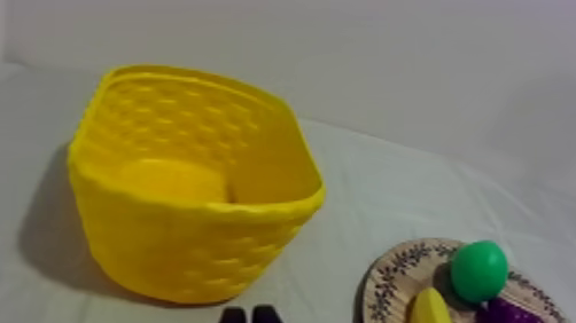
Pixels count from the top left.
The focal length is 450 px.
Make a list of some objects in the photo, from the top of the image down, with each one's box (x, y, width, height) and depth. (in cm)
yellow plastic basket: [68, 65, 256, 239], 48.3 cm
green round fruit: [451, 241, 57, 63], 40.9 cm

